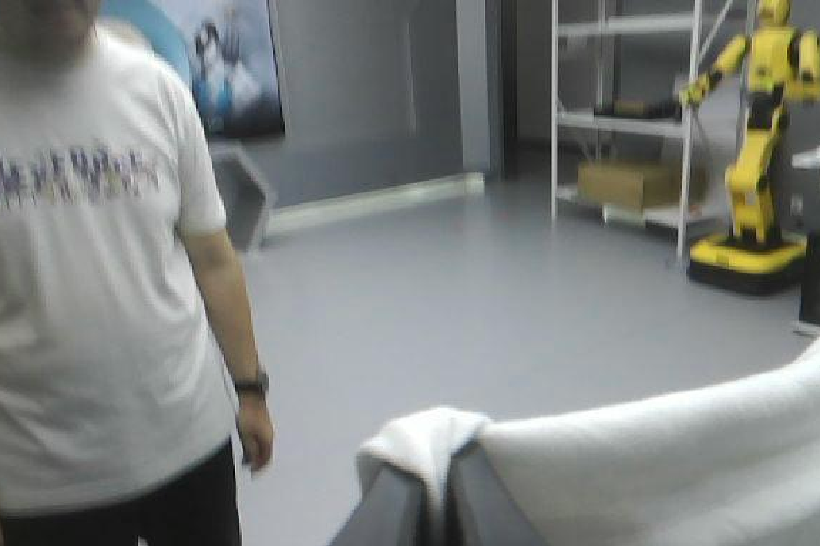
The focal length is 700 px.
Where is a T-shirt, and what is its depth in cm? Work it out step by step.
Pixel: (106, 390)
Opposite edges: (108, 34), (108, 502)
Span in the image = 502 - 34 = 468 px
Physical span: about 67.6 cm
Depth = focal length * physical span / span in the image = 700 * 67.6 / 468 = 101.1 cm
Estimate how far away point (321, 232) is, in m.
5.284
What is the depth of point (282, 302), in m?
4.130
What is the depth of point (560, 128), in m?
5.018
